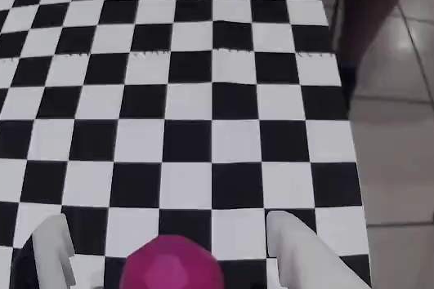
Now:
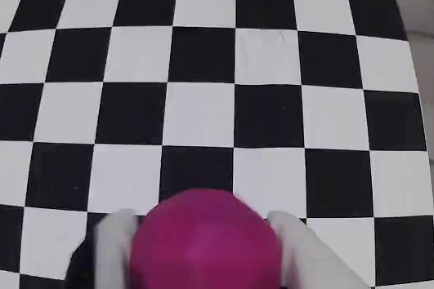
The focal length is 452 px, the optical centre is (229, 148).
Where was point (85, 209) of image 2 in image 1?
[103, 255]
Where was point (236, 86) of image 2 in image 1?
[213, 164]
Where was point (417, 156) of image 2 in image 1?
[354, 210]
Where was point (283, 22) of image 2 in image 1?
[248, 113]
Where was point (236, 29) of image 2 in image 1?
[212, 121]
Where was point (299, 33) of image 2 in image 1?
[260, 121]
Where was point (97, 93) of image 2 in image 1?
[109, 171]
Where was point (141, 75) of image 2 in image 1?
[142, 158]
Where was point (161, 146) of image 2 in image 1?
[158, 209]
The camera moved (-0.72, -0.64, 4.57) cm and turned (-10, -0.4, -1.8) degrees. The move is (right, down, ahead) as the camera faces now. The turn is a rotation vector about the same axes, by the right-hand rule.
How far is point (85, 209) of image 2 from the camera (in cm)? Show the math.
Same point in image 1: (103, 255)
Lens distortion: too large to triangulate
Estimated depth ≈ 11.8 cm
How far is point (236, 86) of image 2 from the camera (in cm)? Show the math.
Same point in image 1: (213, 164)
Lens distortion: small
Corrected for the turn = (213, 164) rotated by (10, 0.4, 1.8) degrees = (217, 84)
Shift in x = 217 - 236 = -19 px
Pixels from centre = 217 - 229 = -12 px
Depth = (focal length · move right - pixels from centre · move ahead) / shift = (452 · (-0.72) - (-12) · 4.57) / (-19) = (-325.44 - (-54.84)) / (-19) = -270.6 / (-19) = 14.2 cm
